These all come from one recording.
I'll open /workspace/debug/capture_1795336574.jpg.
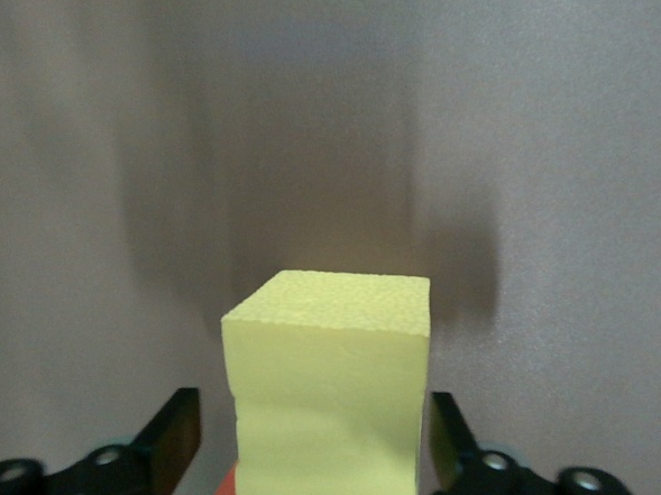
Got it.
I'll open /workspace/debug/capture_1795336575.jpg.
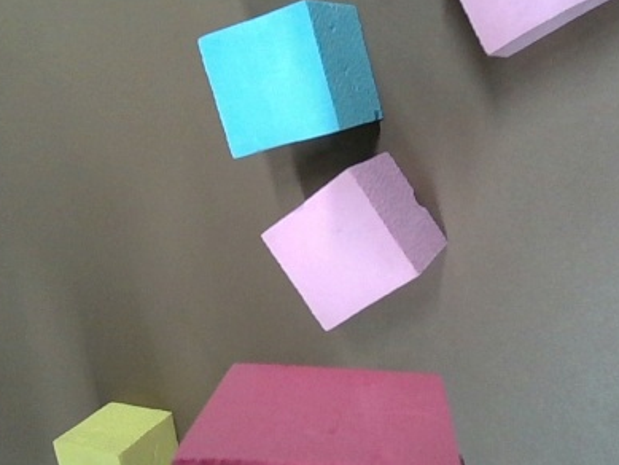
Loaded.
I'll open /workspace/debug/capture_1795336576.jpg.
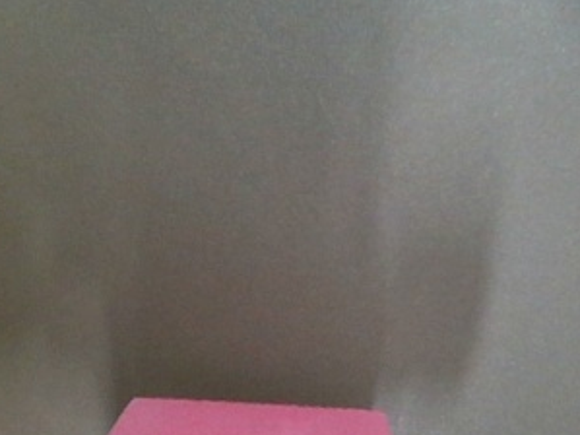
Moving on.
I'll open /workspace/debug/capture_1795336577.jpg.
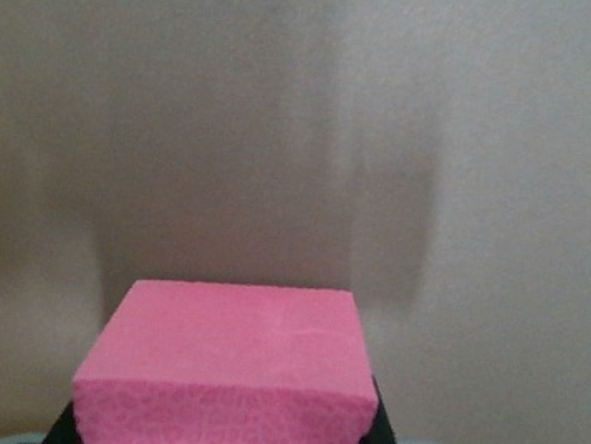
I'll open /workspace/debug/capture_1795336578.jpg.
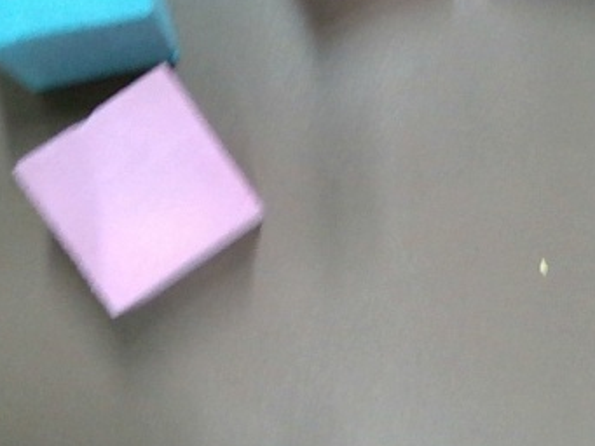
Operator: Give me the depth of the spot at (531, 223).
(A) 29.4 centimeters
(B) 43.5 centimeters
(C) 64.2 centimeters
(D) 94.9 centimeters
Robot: (A)
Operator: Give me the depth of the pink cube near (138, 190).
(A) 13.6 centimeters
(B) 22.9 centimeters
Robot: (B)
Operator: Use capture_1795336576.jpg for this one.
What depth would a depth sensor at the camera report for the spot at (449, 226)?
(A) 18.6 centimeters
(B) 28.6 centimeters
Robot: (A)
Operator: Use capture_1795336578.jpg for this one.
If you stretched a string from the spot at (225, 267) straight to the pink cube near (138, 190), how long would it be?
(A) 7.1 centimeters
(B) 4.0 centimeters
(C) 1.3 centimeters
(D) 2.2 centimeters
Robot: (A)
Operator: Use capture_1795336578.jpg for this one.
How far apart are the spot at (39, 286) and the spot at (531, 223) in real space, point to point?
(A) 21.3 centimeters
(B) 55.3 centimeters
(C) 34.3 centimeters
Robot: (A)
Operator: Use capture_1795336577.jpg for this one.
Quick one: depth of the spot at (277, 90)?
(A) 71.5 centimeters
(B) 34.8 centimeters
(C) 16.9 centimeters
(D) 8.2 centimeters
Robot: (C)
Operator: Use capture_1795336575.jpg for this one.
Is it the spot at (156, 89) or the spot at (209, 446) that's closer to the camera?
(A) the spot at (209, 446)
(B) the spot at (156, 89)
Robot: (A)
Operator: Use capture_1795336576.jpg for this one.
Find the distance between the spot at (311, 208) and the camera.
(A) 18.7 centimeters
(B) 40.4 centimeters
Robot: (A)
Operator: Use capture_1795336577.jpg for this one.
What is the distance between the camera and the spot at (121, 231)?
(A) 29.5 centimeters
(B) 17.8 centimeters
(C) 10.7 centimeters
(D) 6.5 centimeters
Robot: (B)
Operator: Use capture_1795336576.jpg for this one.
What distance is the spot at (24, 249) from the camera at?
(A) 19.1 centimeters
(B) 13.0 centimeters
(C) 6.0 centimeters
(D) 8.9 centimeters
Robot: (A)
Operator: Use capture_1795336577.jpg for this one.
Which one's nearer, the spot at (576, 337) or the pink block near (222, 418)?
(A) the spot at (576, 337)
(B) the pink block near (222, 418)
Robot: (B)
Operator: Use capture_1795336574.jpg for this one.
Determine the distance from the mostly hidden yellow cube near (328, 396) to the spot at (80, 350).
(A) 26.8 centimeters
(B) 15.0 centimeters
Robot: (B)
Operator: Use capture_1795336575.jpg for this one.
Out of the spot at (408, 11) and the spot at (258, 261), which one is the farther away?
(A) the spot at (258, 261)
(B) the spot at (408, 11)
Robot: (A)
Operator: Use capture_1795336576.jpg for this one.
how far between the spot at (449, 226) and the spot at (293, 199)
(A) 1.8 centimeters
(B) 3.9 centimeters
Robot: (B)
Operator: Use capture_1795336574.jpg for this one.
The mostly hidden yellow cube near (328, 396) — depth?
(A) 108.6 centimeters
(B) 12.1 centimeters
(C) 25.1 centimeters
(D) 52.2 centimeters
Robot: (B)
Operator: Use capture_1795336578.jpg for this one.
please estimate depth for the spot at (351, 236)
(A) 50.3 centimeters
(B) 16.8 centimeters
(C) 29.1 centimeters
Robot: (C)
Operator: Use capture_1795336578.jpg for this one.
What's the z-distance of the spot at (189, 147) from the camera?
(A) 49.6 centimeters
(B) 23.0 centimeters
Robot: (B)
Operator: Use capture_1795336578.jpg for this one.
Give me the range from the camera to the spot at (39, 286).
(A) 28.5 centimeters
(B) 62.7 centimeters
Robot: (A)
